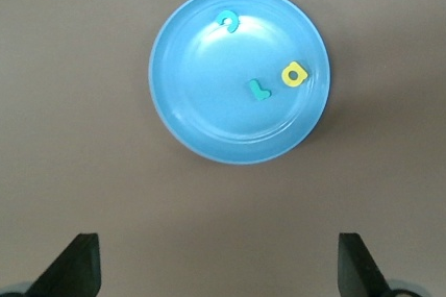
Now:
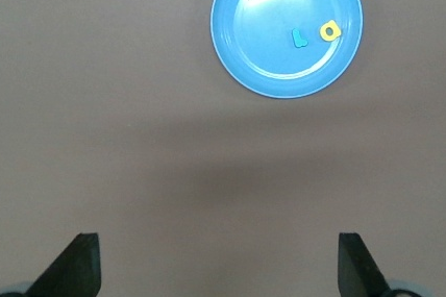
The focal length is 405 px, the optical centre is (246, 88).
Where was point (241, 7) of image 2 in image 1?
[184, 66]
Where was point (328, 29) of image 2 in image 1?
[292, 73]
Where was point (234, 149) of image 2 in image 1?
[216, 221]
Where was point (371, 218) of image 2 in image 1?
[390, 272]
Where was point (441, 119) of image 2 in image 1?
out of view
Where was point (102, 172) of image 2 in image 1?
hidden
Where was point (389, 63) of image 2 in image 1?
[375, 95]
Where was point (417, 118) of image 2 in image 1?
[423, 153]
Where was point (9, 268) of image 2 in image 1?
out of view
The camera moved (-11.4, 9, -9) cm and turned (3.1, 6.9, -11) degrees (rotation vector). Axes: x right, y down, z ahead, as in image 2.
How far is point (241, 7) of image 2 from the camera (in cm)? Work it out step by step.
Same point in image 1: (184, 66)
Lens distortion: small
Corrected for the turn = (184, 66) rotated by (-3.1, -6.9, 11) degrees = (137, 71)
Disparity in x = 137 - 241 = -104 px
Pixels from centre = 137 - 246 = -109 px
Depth = (focal length * move right - pixels from centre * move ahead) / disparity = (405 * (-11.4) - (-109) * (-9)) / (-104) = (-4617 - 981) / (-104) = -5598 / (-104) = 53.8 cm
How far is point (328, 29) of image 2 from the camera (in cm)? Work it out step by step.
Same point in image 1: (292, 73)
Lens distortion: small
Corrected for the turn = (292, 73) rotated by (-3.1, -6.9, 11) degrees = (243, 99)
Disparity in x = 243 - 328 = -85 px
Pixels from centre = 243 - 246 = -3 px
Depth = (focal length * move right - pixels from centre * move ahead) / disparity = (405 * (-11.4) - (-3) * (-9)) / (-85) = (-4617 - 27) / (-85) = -4644 / (-85) = 54.6 cm
